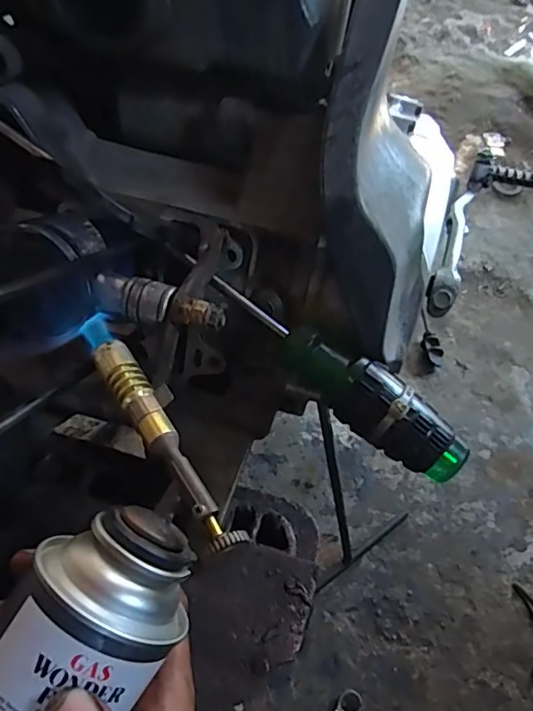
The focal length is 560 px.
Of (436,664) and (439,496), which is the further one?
(439,496)

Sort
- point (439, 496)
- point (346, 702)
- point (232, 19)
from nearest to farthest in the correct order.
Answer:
point (232, 19) → point (346, 702) → point (439, 496)

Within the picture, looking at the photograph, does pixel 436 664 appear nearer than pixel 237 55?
No

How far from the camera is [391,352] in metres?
0.29

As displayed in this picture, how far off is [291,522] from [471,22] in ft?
4.96

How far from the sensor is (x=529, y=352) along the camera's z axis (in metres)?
0.85

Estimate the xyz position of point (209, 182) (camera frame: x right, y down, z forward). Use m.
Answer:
(-0.031, -0.093, 0.340)

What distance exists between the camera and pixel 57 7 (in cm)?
32.6

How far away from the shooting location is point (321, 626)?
582mm

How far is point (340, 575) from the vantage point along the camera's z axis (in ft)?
2.03

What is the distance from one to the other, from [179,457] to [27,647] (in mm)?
85

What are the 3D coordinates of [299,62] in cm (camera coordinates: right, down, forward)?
(1.7, -13.6, 29.6)

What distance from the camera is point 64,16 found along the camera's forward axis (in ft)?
1.08

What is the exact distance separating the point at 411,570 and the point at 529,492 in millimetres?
198

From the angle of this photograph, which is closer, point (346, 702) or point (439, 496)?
point (346, 702)

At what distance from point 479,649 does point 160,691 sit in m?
0.49

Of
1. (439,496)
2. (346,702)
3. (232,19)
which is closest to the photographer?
(232,19)

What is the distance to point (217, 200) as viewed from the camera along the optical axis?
327 mm

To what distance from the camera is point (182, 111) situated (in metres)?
0.35

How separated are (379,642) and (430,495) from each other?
7.75 inches

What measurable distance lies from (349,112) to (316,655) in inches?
20.53

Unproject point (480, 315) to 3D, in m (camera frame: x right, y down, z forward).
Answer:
(0.342, -0.053, 0.904)

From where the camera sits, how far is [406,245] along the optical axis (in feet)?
0.93
